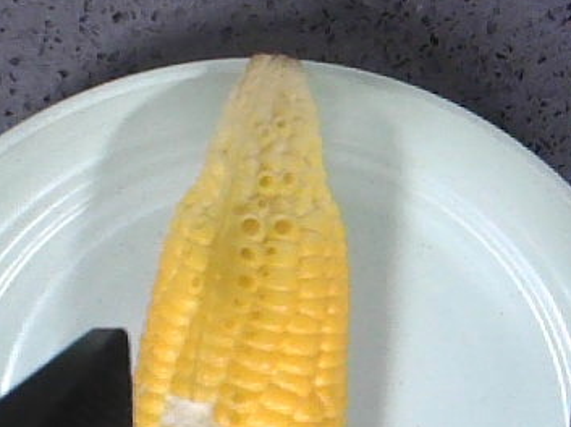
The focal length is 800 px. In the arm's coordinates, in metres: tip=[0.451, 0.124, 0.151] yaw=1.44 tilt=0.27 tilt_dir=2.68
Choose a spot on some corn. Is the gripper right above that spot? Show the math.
Corn: pixel (256, 314)
Spot straight below the gripper: (346, 330)
Error right in the picture ≈ -0.017 m
Error up in the picture ≈ 0.004 m
Picture right, in the arm's axes = (cos(yaw), sin(yaw)) = (cos(1.44), sin(1.44)) = (0.130, 0.991)
Picture up, in the arm's axes = (-sin(yaw), cos(yaw)) = (-0.991, 0.130)
Move = error right × picture right + error up × picture up = -0.017 × (0.130, 0.991) + 0.004 × (-0.991, 0.130) = (-0.006, -0.016) m
Goal = tip + move = (0.451, 0.124) + (-0.006, -0.016) = (0.445, 0.108) m
Length of the move = √((-0.006)² + (-0.016)²) = 0.017 m
Lined up (within 0.02 m)? 0.017 < 0.02, so yes
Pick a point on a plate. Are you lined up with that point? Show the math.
Plate: pixel (490, 314)
Spot straight below the gripper: (346, 330)
Error right in the picture ≈ 0.038 m
Error up in the picture ≈ -0.007 m (measured parallel to the ground, though from here the point appears above the landing spot)
Picture right, in the arm's axes = (cos(yaw), sin(yaw)) = (cos(1.44), sin(1.44)) = (0.130, 0.991)
Picture up, in the arm's axes = (-sin(yaw), cos(yaw)) = (-0.991, 0.130)
Move = error right × picture right + error up × picture up = 0.038 × (0.130, 0.991) + (-0.007) × (-0.991, 0.130) = (0.012, 0.037) m
Goal = tip + move = (0.451, 0.124) + (0.012, 0.037) = (0.463, 0.161) m
Length of the move = √(0.012² + 0.037²) = 0.039 m
Lined up (within 0.02 m)? 0.039 ≥ 0.02, so no
